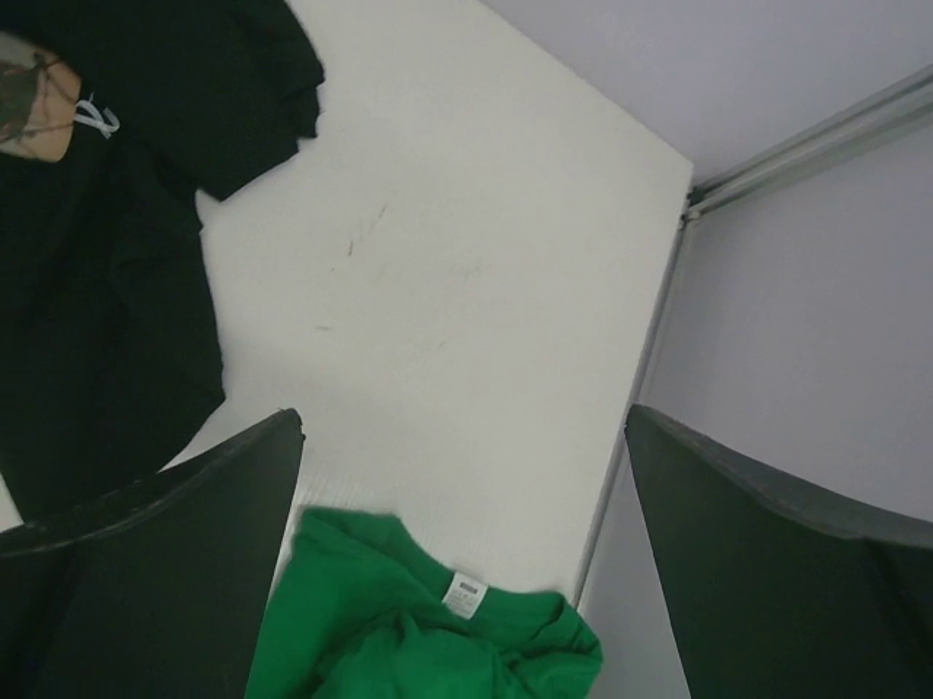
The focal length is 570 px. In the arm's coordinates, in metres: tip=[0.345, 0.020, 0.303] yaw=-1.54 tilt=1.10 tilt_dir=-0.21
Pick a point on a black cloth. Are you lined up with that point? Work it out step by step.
Black cloth: pixel (111, 364)
Where the gripper would land if lowered straight down: (301, 442)
Offset right in the image ≈ -0.121 m
Offset up in the image ≈ 0.048 m
Image right, in the arm's axes = (cos(yaw), sin(yaw)) = (cos(-1.54), sin(-1.54)) = (0.031, -1.000)
Image up, in the arm's axes = (-sin(yaw), cos(yaw)) = (1.000, 0.031)
Move = offset right * image right + offset up * image up = -0.121 * (0.031, -1.000) + 0.048 * (1.000, 0.031) = (0.044, 0.122) m
Goal = tip + move = (0.345, 0.020) + (0.044, 0.122) = (0.389, 0.142) m
Distance to move = sqrt(0.044^2 + 0.122^2) = 0.130 m
Lined up (within 0.02 m)? 0.130 >= 0.02, so no
